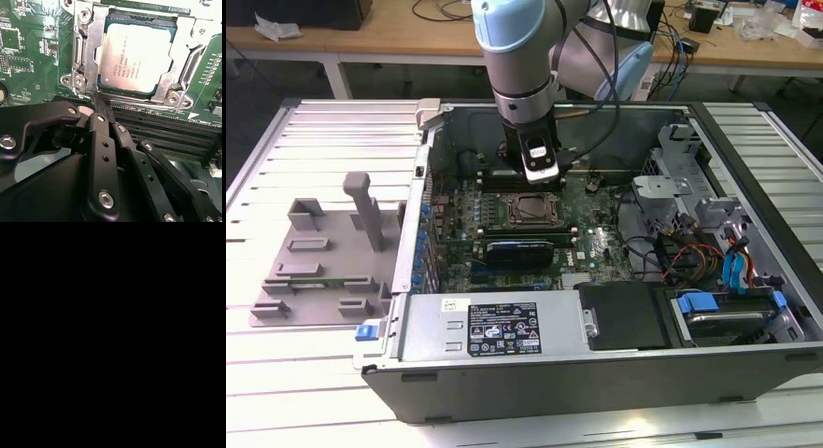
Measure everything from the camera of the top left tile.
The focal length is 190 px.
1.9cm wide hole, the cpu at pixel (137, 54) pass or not Nope
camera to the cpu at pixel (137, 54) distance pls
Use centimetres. ~12.5cm
